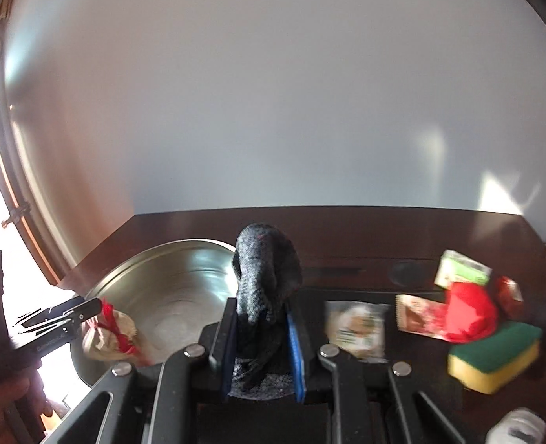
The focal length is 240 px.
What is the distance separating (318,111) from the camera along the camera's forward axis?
44.7 cm

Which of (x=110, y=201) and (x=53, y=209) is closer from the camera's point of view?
(x=110, y=201)

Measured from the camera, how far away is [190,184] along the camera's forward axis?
2.018 ft

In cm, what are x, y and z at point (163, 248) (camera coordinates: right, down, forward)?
(-17.4, 4.0, 35.7)

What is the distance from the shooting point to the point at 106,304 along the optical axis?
203mm

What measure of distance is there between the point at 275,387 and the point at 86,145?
0.92m

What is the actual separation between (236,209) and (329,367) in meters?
0.56

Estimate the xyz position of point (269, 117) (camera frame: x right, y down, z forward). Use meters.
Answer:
(-0.005, -0.223, 0.479)

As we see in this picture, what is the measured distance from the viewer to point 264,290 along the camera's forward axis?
107 mm

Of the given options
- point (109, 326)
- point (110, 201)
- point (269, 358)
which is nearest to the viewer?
point (269, 358)

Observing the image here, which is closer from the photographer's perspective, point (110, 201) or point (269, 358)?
point (269, 358)

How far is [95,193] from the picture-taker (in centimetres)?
74.1

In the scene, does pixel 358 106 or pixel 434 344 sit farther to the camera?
pixel 358 106

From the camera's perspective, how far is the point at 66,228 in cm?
95.1

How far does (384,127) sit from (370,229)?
8.25 inches

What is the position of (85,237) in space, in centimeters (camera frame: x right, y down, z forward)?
(-91.5, 5.1, 91.8)

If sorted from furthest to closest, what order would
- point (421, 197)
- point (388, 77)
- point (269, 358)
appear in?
1. point (421, 197)
2. point (388, 77)
3. point (269, 358)

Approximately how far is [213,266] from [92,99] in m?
0.70

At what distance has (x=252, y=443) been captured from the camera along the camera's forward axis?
0.486 ft

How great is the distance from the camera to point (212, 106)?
1.617 feet

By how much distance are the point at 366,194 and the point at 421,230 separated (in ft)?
0.49

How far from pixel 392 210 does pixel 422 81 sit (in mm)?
290

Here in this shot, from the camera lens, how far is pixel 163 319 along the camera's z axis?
0.30 metres
